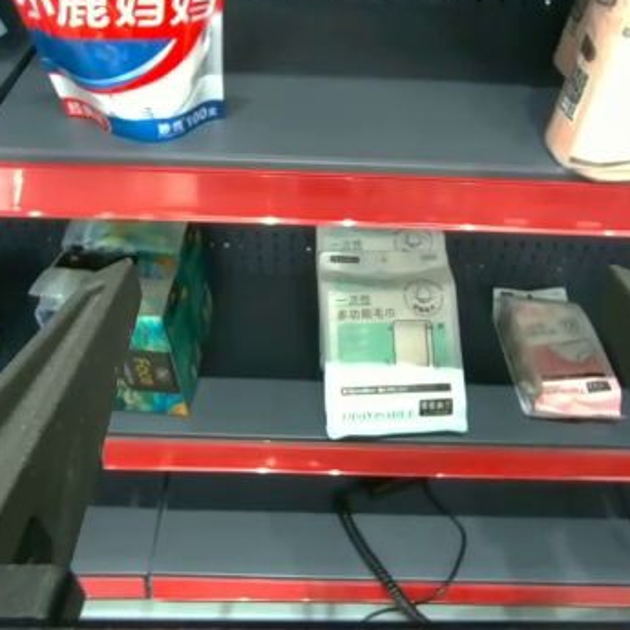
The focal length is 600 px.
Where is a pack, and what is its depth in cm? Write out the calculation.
Pixel: (123, 26)
Edge pixels: (41, 57), (221, 57)
Size in the image = 221 - 41 = 180 px
Actual size ≈ 12.6 cm
Depth = focal length * actual size / size in the image = 600 * 12.6 / 180 = 42.0 cm
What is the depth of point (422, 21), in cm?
60.3
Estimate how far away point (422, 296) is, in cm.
73.6
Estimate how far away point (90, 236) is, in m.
0.67
